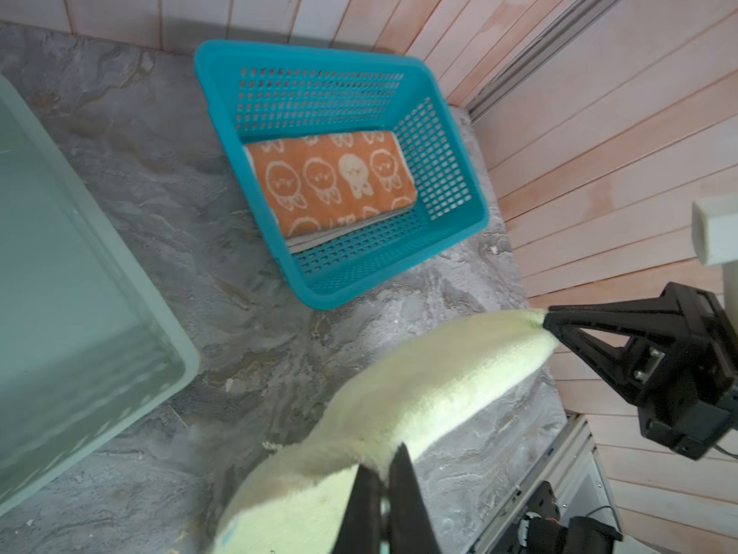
Has the spot at (209, 480) got more than 520mm of space between it and the camera?
=> No.
Depth reading at the spot at (675, 79)?
=> Around 490mm.
For the spot at (356, 185) and the spot at (185, 106), which is farther from the camera?
=> The spot at (356, 185).
Which has the lower depth value, the spot at (245, 264) or the spot at (574, 312)?
=> The spot at (574, 312).
